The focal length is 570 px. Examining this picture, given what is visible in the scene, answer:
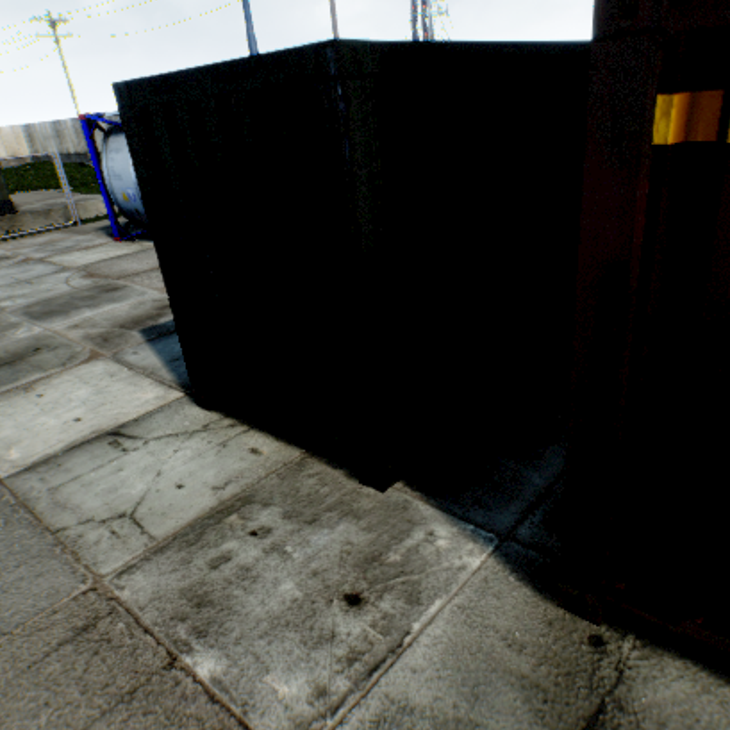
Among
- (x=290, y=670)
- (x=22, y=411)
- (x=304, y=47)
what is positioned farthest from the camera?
(x=22, y=411)

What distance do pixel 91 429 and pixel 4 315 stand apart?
550cm

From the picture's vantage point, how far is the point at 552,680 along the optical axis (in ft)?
9.21

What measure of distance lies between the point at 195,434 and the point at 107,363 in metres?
2.62

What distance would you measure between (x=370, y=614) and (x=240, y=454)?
2202 mm

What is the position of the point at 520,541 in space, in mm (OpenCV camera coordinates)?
(1034, 1180, 3717)

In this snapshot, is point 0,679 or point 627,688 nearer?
point 627,688

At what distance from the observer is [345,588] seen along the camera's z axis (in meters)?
3.52

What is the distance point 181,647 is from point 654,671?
2.55 m

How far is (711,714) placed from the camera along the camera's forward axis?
2561 millimetres

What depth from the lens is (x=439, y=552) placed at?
3710 mm

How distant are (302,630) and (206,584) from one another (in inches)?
31.2

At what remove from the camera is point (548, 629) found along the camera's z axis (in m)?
3.08

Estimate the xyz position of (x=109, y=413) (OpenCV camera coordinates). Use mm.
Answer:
(-2670, 524, 6098)

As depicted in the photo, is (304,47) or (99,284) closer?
(304,47)

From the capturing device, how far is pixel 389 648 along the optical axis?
3.09 metres

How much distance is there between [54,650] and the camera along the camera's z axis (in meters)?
3.35

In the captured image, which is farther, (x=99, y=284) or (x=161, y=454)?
(x=99, y=284)

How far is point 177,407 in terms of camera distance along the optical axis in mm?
6044

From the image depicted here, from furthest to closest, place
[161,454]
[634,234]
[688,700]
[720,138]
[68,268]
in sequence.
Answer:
[68,268], [161,454], [688,700], [634,234], [720,138]

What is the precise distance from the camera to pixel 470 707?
2732mm

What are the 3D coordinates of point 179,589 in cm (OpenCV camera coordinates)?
(-118, 145, 367)

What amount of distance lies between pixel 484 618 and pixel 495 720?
0.59m
